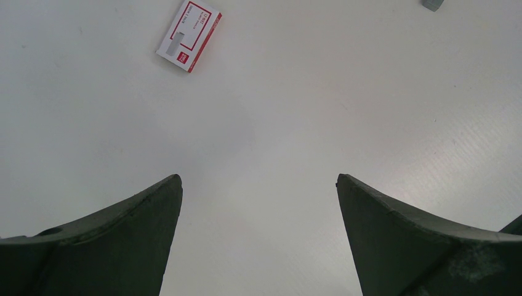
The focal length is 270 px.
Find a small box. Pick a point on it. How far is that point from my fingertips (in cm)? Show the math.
Where the fingertips would meet: pixel (259, 181), depth ~ 14.9 cm
Small box: pixel (196, 20), depth ~ 26.7 cm
Ahead = object depth - fingertip depth = 26.7 - 14.9 = 11.8 cm
Right of the fingertips ~ -6.5 cm
Down from the fingertips ~ -14.9 cm
Straight-line distance = sqrt(ahead**2 + right**2 + down**2) = sqrt(11.8**2 + (-6.5)**2 + (-14.9)**2) = 20.1 cm
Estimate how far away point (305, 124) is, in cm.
27.2
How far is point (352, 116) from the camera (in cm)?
26.7
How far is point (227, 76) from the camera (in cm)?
27.8
